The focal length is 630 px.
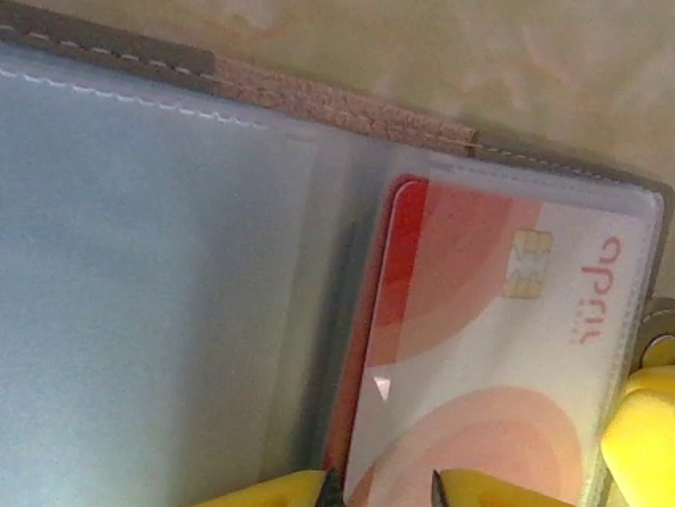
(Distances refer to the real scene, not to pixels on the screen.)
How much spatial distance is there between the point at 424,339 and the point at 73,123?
0.06m

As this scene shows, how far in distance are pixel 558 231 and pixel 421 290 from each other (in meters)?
0.03

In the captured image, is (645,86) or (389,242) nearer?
(389,242)

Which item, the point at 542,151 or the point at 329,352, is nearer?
the point at 329,352

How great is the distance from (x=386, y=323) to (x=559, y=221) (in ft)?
0.12

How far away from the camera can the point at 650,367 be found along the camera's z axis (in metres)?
0.12

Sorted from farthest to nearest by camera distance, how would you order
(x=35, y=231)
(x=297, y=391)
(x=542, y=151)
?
(x=542, y=151), (x=297, y=391), (x=35, y=231)

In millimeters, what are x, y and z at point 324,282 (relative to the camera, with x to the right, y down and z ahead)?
(-2, 4, 85)

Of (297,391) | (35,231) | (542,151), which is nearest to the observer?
(35,231)

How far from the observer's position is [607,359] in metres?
0.11

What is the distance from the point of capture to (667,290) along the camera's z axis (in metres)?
0.14

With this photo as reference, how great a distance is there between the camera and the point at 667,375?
0.12 metres

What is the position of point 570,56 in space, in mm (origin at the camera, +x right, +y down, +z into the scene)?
(42, -36, 111)

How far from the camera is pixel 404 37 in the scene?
9.4 cm

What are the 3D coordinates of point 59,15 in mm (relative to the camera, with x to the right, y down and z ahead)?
(-31, -27, 73)

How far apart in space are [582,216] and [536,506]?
5.0 cm

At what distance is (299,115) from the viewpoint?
0.290 ft

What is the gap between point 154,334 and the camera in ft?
0.24

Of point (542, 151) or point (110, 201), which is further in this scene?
point (542, 151)

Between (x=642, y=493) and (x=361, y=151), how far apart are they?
8.1 cm

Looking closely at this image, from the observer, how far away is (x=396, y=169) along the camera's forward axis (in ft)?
0.28

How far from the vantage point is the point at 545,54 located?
108 mm
